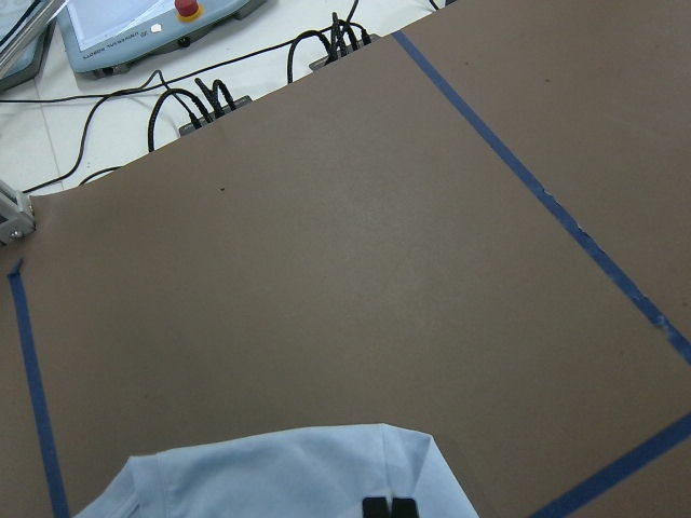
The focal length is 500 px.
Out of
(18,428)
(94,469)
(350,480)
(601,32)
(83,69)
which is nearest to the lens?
(350,480)

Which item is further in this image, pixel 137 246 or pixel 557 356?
pixel 137 246

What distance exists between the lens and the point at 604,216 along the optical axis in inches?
14.31

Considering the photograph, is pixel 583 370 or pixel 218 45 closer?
pixel 583 370

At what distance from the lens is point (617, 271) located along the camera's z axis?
13.48 inches

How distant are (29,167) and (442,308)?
570 millimetres

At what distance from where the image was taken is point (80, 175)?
0.615 meters

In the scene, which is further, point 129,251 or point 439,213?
point 129,251

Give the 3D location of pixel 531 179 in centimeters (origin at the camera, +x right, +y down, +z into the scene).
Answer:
(14.3, -6.0, 38.7)

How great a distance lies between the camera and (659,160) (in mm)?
378

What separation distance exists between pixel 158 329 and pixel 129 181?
153 millimetres

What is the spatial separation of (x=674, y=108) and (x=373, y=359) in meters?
0.315

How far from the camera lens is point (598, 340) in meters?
0.323

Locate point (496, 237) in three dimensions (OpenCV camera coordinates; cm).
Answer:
(11.0, -1.4, 36.8)

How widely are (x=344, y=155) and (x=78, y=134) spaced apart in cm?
42.0

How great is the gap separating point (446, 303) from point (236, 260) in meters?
0.165

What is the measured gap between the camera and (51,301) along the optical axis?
0.401 metres

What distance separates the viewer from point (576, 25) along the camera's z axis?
45.7 cm

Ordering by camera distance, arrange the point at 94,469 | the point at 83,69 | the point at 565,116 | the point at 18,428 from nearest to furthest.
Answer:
the point at 94,469 → the point at 18,428 → the point at 565,116 → the point at 83,69

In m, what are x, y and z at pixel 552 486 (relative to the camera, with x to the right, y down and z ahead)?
(0.119, 0.132, 0.288)

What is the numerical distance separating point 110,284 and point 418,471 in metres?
0.275

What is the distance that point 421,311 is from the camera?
13.78 inches

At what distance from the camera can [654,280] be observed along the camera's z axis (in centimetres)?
33.6
